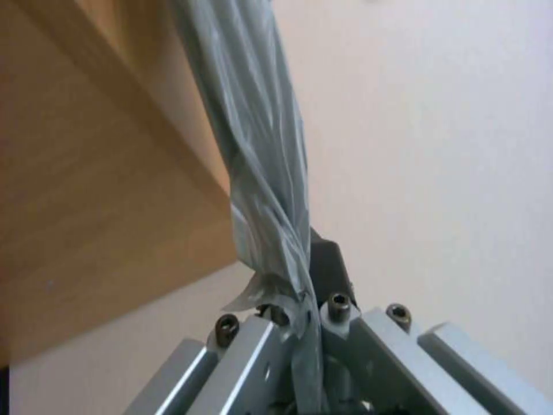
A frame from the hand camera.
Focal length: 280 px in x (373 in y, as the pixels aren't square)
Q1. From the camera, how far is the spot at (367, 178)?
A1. 35.7cm

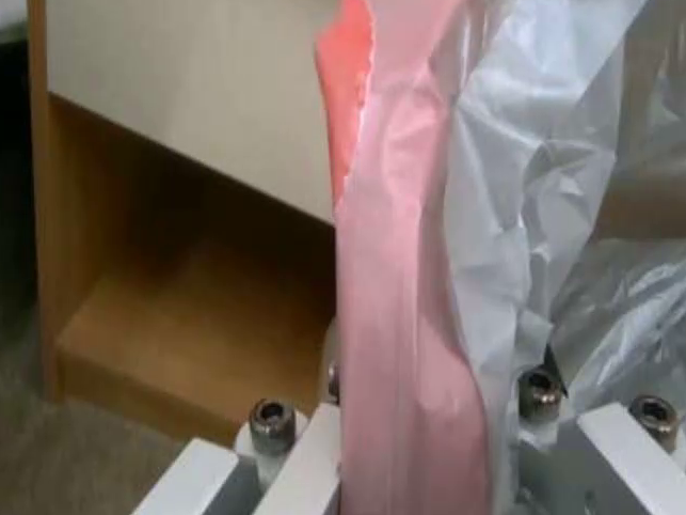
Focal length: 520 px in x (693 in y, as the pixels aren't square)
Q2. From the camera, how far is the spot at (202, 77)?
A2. 35.9cm

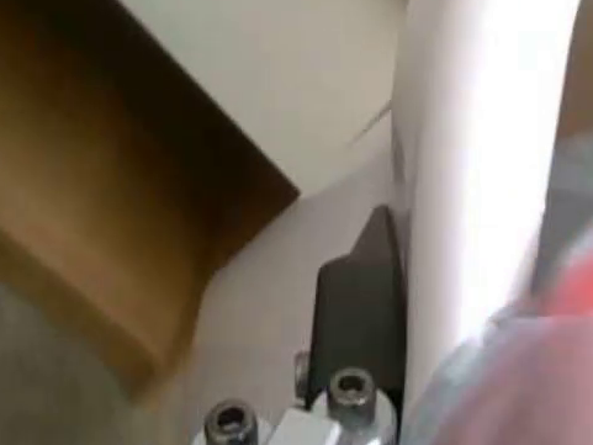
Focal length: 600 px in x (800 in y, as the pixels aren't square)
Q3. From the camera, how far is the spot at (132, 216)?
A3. 59.7cm

